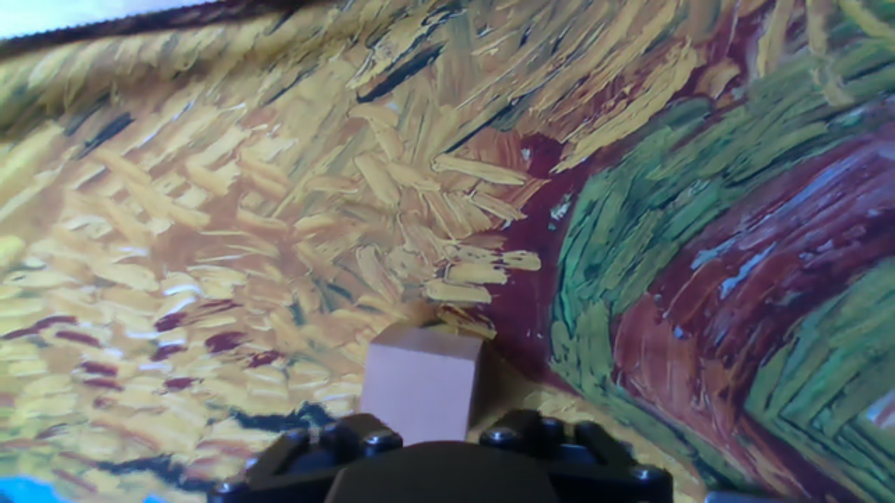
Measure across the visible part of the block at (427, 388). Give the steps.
True size ≈ 5.8 cm
Endpoints: (365, 378), (471, 396)
Size in the image = √((471 - 365)² + (396 - 378)²) = 108 px
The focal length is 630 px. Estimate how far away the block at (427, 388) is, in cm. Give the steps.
Depth = focal length × true size / size in the image = 630 × 5.8 / 108 = 33.8 cm
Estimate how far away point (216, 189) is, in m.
0.41
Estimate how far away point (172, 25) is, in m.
0.39
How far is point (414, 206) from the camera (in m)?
0.40
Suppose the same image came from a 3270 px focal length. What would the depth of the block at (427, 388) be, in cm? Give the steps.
Depth = focal length × true size / size in the image = 3270 × 5.8 / 108 = 175.6 cm
